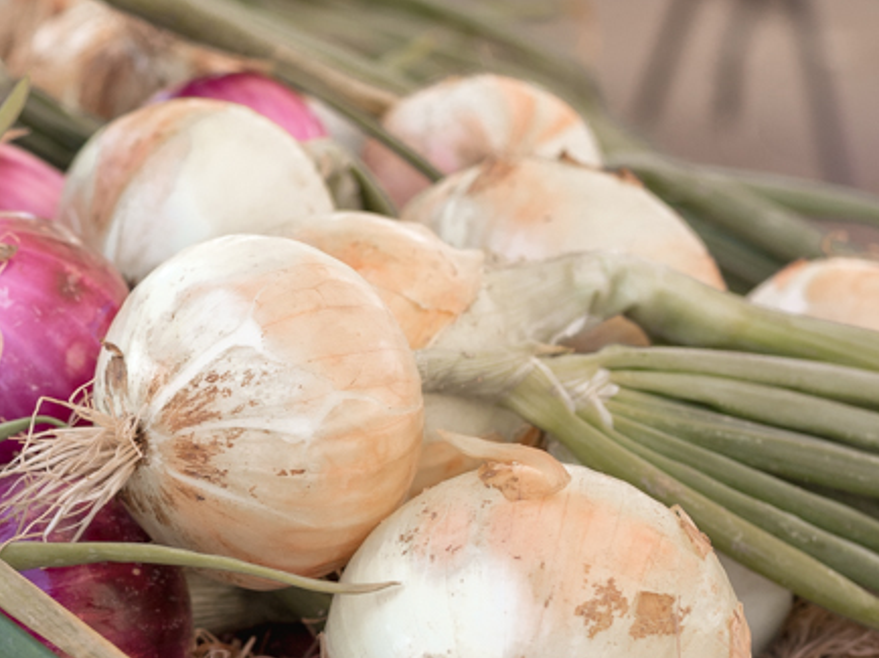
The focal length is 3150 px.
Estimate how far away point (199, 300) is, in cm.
67.1
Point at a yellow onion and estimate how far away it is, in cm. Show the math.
Location: (560, 215)
Opposite edges: (418, 197), (705, 250)
Span in the image = √((705 - 418)² + (250 - 197)²) = 292 px
True span ≈ 7.6 cm
Depth = focal length · true span / span in the image = 3150 · 7.6 / 292 = 82.0 cm
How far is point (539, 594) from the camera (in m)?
0.65
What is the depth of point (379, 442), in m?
0.67
